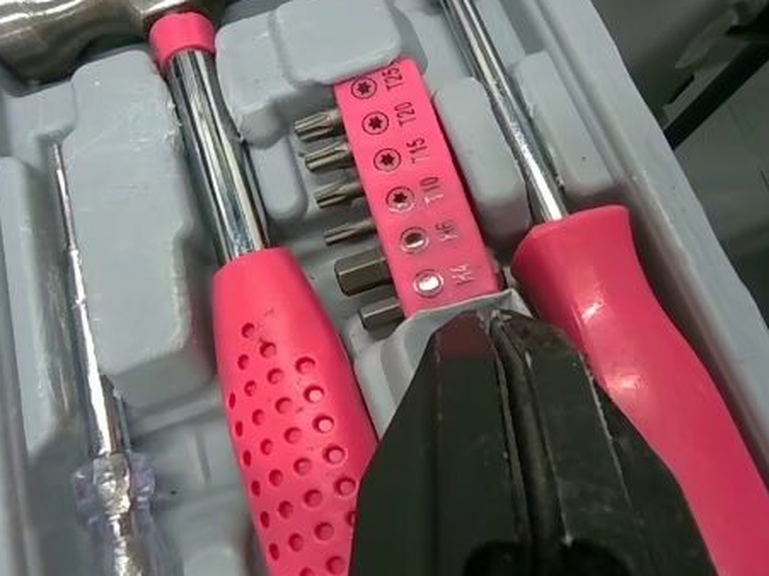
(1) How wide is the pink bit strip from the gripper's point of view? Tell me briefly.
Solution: Side to side, the width of the pink bit strip is about 0.015 m.
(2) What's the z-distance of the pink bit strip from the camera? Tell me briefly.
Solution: Relative to the camera, the pink bit strip sits at a depth of 0.113 m.
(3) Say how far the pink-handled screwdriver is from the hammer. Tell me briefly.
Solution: The direct distance between the pink-handled screwdriver and the hammer works out to 0.074 m.
